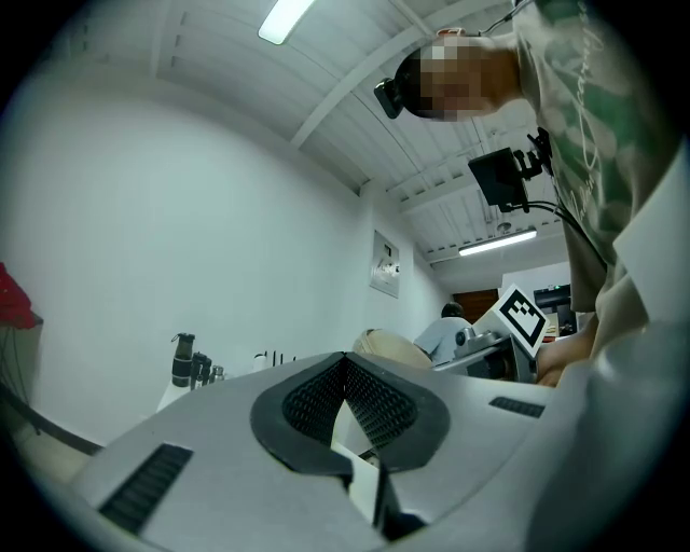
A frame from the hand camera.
Tell me how far into the scene pixel (415,137) sits, measured from the camera. (in centimeters) Roughly is fine. Number only. 123
Which object has the greater depth, pixel (304,342) or pixel (228,274)? pixel (304,342)
What's the camera depth reading for pixel (313,333)? (in centimeters) Roughly is fine. Number only. 115
In this picture, how far from the camera is pixel (371,265)? (in centimeters) Roughly is fine. Number only. 143
Is pixel (294,345) nearer than 42 cm to the camera or not? no
